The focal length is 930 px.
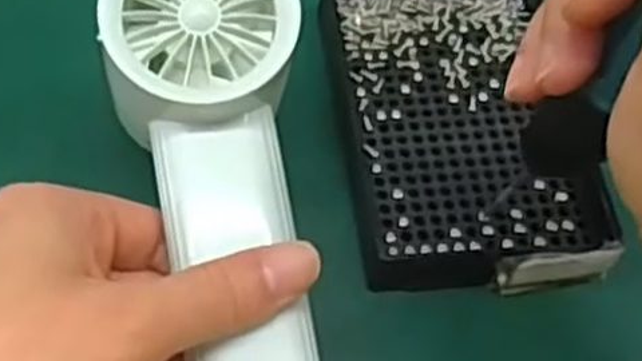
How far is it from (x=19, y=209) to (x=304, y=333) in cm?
9.4

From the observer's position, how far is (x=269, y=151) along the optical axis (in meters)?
0.30

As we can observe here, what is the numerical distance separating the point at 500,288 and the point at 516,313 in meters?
0.01

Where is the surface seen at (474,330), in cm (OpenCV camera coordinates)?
(5.5, 5.4, 33.9)

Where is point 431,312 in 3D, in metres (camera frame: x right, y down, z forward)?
(0.040, 0.048, 0.343)

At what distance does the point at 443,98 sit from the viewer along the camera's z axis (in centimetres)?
37.5

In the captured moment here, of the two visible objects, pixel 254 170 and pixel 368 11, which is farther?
pixel 368 11

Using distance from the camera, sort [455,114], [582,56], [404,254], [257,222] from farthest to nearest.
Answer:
1. [455,114]
2. [404,254]
3. [257,222]
4. [582,56]

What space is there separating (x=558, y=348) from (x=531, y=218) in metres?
0.05

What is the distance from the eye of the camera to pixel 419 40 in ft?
1.27

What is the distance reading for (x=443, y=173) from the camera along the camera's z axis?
0.36 m

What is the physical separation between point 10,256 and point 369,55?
0.19 m

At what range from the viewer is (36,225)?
25.0 centimetres

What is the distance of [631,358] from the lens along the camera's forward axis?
33.5 centimetres

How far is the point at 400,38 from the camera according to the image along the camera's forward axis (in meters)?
0.39

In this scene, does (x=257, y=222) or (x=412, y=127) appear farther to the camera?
(x=412, y=127)

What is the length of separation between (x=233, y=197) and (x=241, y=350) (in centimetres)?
5.0

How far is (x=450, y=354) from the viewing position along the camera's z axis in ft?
1.10

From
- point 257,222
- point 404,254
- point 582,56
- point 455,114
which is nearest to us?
point 582,56

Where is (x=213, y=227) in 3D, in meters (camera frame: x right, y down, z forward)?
(-0.034, 0.015, 0.290)

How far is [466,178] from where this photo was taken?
1.170 ft

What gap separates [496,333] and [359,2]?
0.486ft
